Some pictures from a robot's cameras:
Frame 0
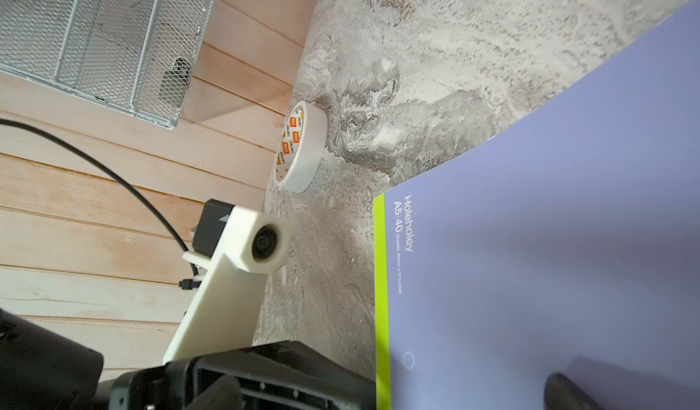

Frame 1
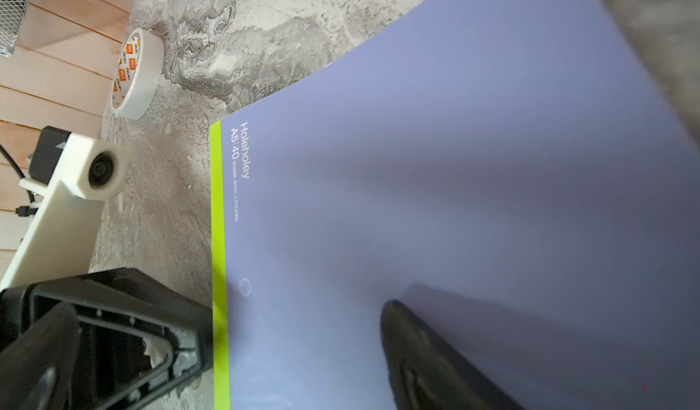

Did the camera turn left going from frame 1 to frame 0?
yes

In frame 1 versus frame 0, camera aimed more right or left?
right

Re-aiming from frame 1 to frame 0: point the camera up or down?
up

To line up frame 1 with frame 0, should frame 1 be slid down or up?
down

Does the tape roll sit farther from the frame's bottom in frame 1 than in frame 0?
yes

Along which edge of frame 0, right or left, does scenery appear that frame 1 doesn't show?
left

